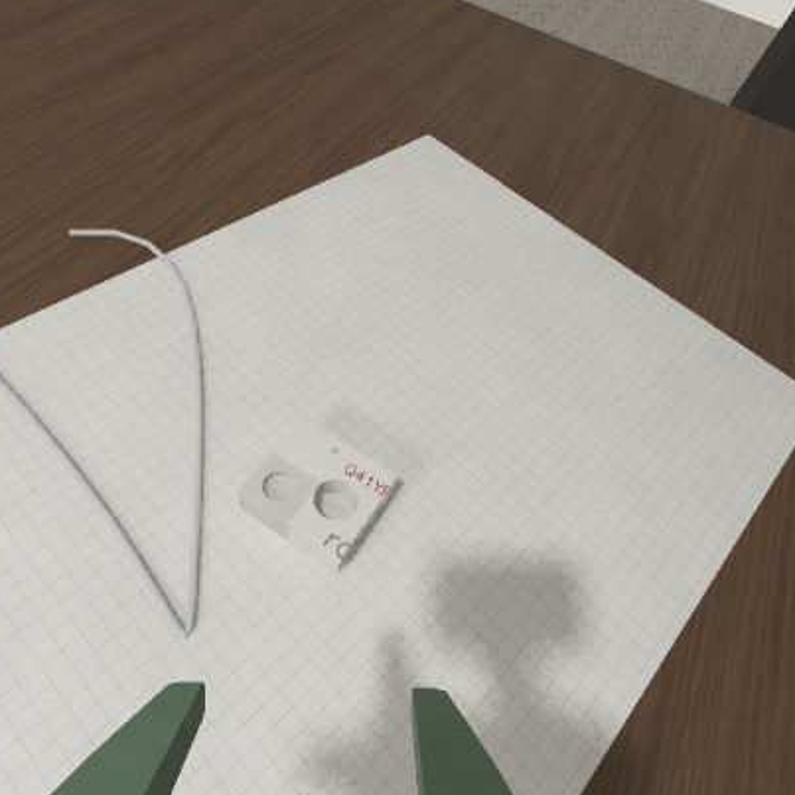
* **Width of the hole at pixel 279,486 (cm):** 2
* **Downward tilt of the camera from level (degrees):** 52
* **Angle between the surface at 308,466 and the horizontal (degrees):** 0
